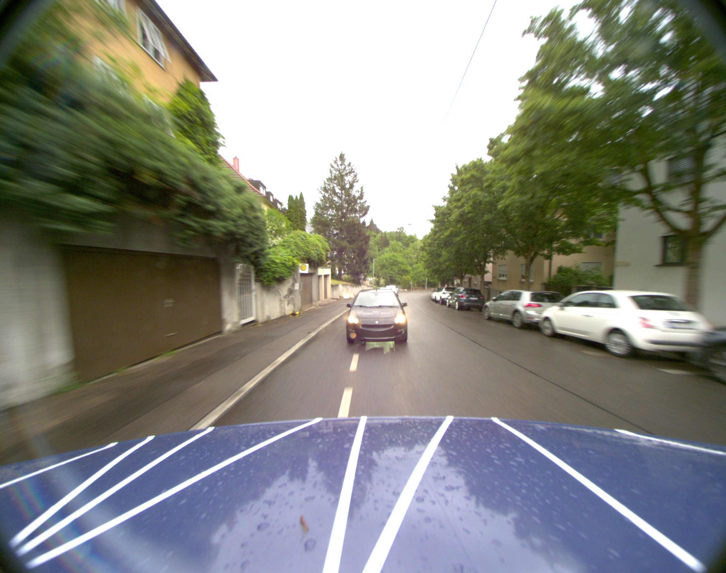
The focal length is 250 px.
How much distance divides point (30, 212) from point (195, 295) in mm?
3845

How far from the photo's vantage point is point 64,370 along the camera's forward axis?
142 inches

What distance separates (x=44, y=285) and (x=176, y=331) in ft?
8.24

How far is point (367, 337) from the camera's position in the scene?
6743mm

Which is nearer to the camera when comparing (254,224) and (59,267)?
(59,267)

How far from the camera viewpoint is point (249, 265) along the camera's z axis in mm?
8413

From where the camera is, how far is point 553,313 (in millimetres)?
7705

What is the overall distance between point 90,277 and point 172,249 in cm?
166

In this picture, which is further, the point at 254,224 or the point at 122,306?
the point at 254,224

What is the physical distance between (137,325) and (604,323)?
388 inches

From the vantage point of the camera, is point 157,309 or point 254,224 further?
point 254,224

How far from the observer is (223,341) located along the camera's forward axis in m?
7.30

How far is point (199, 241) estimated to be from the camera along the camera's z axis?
5.05 meters

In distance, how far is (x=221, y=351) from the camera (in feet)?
20.4

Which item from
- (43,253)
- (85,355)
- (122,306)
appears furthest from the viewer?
(122,306)

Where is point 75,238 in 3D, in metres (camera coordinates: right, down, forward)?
(-3.51, -0.62, 3.10)

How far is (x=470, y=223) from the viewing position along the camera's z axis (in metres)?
15.0

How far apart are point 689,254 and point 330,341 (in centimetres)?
997

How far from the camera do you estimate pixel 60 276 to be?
359cm

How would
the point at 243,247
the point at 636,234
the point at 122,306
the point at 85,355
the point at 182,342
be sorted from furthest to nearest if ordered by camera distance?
the point at 636,234 → the point at 243,247 → the point at 182,342 → the point at 122,306 → the point at 85,355

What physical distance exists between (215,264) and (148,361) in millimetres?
2909

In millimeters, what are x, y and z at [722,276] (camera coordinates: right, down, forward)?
(11799, -422, 8399)

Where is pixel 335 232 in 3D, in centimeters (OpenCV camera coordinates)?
(-482, -944, 4242)
